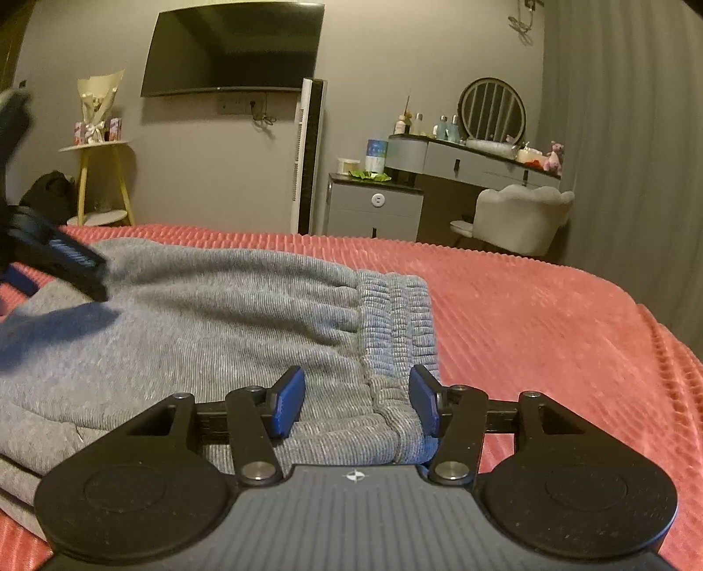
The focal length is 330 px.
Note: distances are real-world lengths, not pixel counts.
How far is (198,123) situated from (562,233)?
2.11m

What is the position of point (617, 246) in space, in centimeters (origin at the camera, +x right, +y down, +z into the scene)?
(109.2, -22.9, 106.6)

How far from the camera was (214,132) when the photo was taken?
1.60 metres

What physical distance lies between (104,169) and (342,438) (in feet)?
7.47

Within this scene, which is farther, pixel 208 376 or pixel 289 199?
pixel 289 199

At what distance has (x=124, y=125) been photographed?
1432 millimetres

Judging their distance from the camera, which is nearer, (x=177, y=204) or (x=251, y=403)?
(x=251, y=403)

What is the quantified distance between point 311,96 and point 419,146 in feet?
1.94

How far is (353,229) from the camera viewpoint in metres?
1.48

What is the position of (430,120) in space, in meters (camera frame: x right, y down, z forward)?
(0.397, -1.004, 1.614)

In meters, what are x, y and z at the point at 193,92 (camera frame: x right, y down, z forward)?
(-0.935, -1.168, 1.401)

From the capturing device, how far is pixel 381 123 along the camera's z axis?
1620 mm

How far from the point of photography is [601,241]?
3.804 feet

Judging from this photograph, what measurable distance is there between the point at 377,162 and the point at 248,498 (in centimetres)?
178.3

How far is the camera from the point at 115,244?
24.0cm

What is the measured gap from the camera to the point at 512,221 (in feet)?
4.22

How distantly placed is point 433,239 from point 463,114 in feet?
2.50

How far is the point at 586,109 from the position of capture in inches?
45.18

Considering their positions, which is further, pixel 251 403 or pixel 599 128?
pixel 599 128

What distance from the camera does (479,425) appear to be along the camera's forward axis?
0.07 meters

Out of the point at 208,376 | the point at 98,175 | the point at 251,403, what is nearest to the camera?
the point at 251,403

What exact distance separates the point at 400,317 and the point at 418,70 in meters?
1.87

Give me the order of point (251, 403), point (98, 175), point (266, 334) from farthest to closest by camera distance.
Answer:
point (98, 175) → point (266, 334) → point (251, 403)
